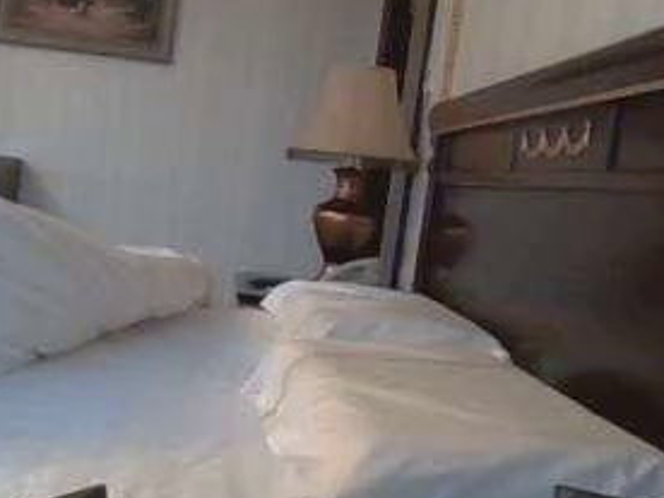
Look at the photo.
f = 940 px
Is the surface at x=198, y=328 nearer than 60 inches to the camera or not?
No
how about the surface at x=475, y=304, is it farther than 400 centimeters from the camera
No
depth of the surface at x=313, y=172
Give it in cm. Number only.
440.1
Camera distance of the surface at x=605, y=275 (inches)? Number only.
57.2
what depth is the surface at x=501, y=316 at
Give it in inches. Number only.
76.5
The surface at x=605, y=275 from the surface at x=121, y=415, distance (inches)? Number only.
29.5
